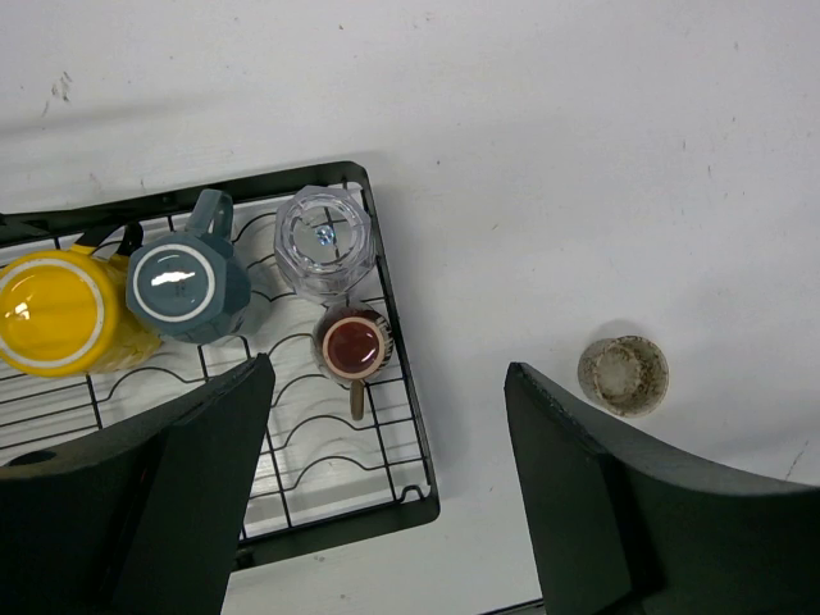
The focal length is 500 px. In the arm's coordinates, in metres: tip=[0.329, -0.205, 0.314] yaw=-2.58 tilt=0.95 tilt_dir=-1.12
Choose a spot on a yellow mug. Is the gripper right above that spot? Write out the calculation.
Yellow mug: pixel (67, 320)
Going straight down, the gripper lands at: (357, 354)
Gap right in the picture ≈ -0.184 m
Gap up in the picture ≈ 0.019 m
Picture right, in the arm's axes = (cos(yaw), sin(yaw)) = (cos(-2.58), sin(-2.58)) = (-0.846, -0.533)
Picture up, in the arm's axes = (-sin(yaw), cos(yaw)) = (0.533, -0.846)
Move = gap right * picture right + gap up * picture up = -0.184 * (-0.846, -0.533) + 0.019 * (0.533, -0.846) = (0.166, 0.082) m
New position = tip + move = (0.329, -0.205) + (0.166, 0.082) = (0.495, -0.123) m
Distance to move = sqrt(0.166^2 + 0.082^2) = 0.185 m
Lined up (within 0.02 m)? 0.185 >= 0.02, so no
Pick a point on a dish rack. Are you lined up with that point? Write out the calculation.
Dish rack: pixel (337, 481)
Going straight down, the gripper lands at: (357, 354)
Gap right in the picture ≈ -0.009 m
Gap up in the picture ≈ -0.115 m
Picture right, in the arm's axes = (cos(yaw), sin(yaw)) = (cos(-2.58), sin(-2.58)) = (-0.846, -0.533)
Picture up, in the arm's axes = (-sin(yaw), cos(yaw)) = (0.533, -0.846)
Move = gap right * picture right + gap up * picture up = -0.009 * (-0.846, -0.533) + (-0.115) * (0.533, -0.846) = (-0.054, 0.102) m
New position = tip + move = (0.329, -0.205) + (-0.054, 0.102) = (0.275, -0.103) m
Distance to move = sqrt((-0.054)^2 + 0.102^2) = 0.115 m
Lined up (within 0.02 m)? 0.115 >= 0.02, so no
